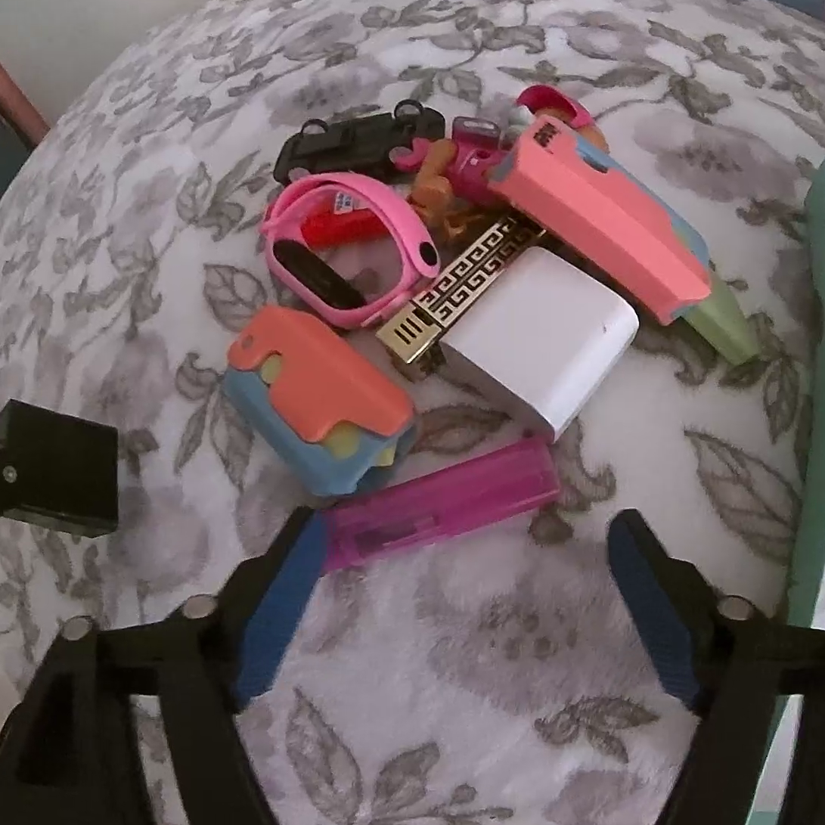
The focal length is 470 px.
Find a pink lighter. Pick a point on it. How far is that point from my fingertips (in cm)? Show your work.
Where the fingertips would meet: at (466, 516), depth ≈ 12.9 cm
Pink lighter: at (497, 485), depth ≈ 13.0 cm
Ahead = object depth - fingertip depth = 13.0 - 12.9 = 0.1 cm
Right of the fingertips ≈ 0.9 cm
Down from the fingertips ≈ -0.9 cm
Distance = √(ahead² + right² + down²) = √(0.1² + 0.9² + (-0.9)²) = 1.3 cm
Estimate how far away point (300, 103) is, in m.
0.225
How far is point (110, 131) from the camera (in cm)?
30.0
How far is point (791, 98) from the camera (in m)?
0.173
